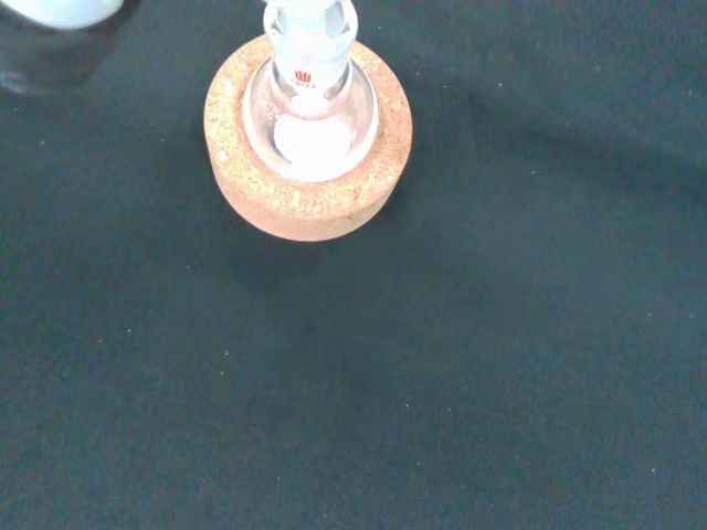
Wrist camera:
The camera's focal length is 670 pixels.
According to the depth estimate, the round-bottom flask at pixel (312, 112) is 8.9 inches from the camera.
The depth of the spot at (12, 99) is 10.7 inches.
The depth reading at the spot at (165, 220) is 10.5 inches.
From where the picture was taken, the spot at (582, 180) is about 11.7 inches away.
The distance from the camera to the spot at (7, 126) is 10.6 inches.
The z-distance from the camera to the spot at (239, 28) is 11.5 inches.
